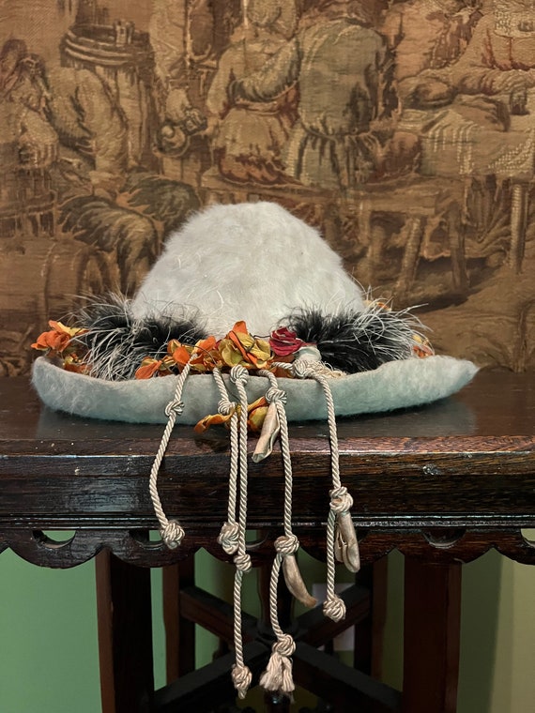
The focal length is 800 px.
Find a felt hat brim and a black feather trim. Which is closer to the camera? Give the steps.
Felt hat brim: at (298, 393), depth ≈ 67.3 cm
Black feather trim: at (358, 336), depth ≈ 74.1 cm
Comparison: 67.3 < 74.1
Closer to the camera: felt hat brim
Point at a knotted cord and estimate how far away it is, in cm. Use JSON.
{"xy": [241, 529], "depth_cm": 60.3}
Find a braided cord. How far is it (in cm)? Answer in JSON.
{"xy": [171, 412], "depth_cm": 63.8}
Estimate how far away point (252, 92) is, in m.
1.049
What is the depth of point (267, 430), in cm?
62.0
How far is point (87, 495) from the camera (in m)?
0.647
